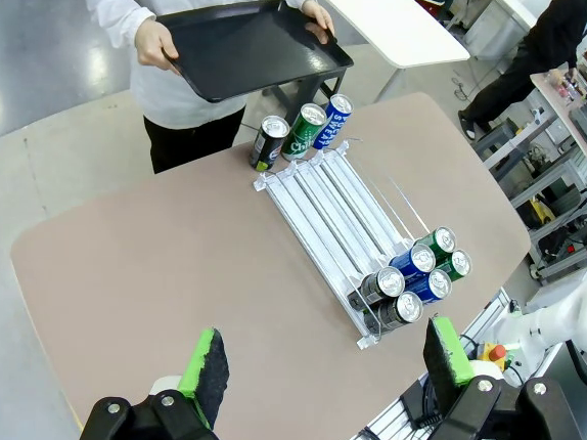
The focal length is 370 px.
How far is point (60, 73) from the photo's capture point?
1679 mm

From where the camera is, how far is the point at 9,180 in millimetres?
1350

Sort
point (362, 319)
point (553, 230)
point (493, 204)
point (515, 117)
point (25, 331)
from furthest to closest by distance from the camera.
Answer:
point (515, 117)
point (553, 230)
point (25, 331)
point (493, 204)
point (362, 319)

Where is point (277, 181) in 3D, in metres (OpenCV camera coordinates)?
(-0.032, -0.077, 0.737)

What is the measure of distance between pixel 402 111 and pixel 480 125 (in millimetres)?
2106

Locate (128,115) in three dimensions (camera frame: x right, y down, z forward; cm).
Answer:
(-84.1, -53.7, 171.0)

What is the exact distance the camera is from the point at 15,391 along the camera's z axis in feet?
3.344

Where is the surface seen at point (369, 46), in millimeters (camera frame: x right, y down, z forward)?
(613, -1407, 2738)

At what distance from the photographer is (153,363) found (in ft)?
1.723

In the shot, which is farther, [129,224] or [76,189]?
[76,189]

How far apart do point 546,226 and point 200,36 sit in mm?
2456

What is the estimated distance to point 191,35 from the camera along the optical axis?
2.053 feet

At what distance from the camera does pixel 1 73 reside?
1.543 metres

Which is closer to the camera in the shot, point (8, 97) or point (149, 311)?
point (149, 311)

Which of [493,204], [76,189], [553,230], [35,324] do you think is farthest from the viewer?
[553,230]

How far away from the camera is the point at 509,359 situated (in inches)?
34.04

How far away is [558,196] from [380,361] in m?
2.640

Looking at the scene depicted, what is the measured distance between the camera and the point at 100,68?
1.779m

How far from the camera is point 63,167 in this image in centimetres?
147.6

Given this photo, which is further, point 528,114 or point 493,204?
point 528,114

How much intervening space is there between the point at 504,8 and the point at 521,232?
10.682 feet

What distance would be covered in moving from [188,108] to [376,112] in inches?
19.24

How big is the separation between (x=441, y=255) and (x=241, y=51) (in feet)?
1.761
